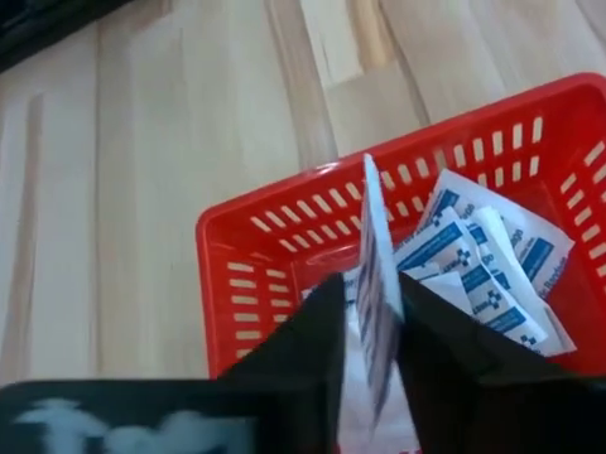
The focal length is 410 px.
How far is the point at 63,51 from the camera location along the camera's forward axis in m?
0.35

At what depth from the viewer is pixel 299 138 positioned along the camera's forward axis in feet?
0.75

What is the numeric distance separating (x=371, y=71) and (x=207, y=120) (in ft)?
0.35

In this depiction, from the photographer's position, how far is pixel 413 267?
150 mm

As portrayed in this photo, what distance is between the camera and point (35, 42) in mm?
349

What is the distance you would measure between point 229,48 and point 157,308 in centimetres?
16.9

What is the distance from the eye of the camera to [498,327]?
0.448 feet

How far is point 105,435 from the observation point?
0.124ft

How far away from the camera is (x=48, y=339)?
0.867ft

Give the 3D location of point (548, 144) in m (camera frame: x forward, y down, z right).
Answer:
(0.144, -0.031, 0.090)

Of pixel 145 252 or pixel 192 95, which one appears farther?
pixel 192 95

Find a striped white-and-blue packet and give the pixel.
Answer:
[374, 296]

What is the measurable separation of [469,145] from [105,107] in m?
0.26

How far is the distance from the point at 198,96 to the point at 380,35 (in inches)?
4.75

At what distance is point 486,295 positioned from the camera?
13.8cm

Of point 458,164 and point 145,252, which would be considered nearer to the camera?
point 458,164

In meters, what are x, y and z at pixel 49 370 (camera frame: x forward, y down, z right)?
(0.257, 0.086, -0.150)

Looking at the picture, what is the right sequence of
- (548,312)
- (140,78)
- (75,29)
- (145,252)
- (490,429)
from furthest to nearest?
1. (75,29)
2. (140,78)
3. (145,252)
4. (548,312)
5. (490,429)
